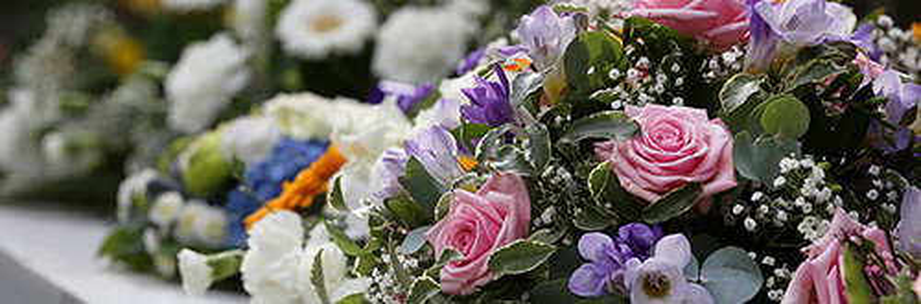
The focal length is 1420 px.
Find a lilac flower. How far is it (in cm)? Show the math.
Pixel: (426, 153)
Opposite edges: (374, 194), (455, 144)
Apparent size = sqrt((455 - 374)^2 + (194 - 144)^2) = 95 px
Real size ≈ 4.8 cm
Depth = focal length * real size / apparent size = 1420 * 4.8 / 95 = 71.7 cm
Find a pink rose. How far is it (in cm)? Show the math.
Pixel: (673, 153)
Opposite edges: (595, 152), (732, 155)
Apparent size = sqrt((732 - 595)^2 + (155 - 152)^2) = 137 px
Real size ≈ 6.3 cm
Depth = focal length * real size / apparent size = 1420 * 6.3 / 137 = 65.3 cm
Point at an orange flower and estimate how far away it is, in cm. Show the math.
Pixel: (303, 187)
Opposite edges: (247, 229), (343, 157)
Apparent size = sqrt((343 - 247)^2 + (229 - 157)^2) = 120 px
Real size ≈ 8.1 cm
Depth = focal length * real size / apparent size = 1420 * 8.1 / 120 = 95.8 cm
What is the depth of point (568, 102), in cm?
70.3
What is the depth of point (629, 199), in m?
0.670
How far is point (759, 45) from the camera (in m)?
0.678
